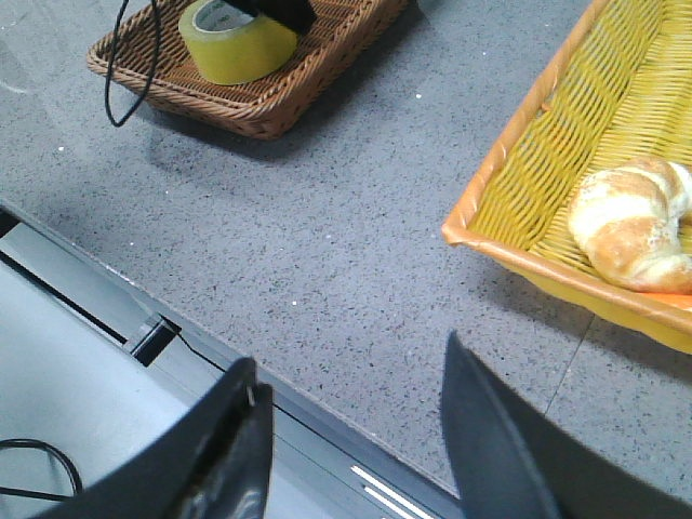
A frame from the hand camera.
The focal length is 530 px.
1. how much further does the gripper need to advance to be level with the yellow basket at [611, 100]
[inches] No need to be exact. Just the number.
13
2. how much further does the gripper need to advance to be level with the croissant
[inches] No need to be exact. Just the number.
8
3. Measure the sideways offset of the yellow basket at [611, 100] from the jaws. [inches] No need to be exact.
right 8
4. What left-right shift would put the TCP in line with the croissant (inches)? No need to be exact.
right 6
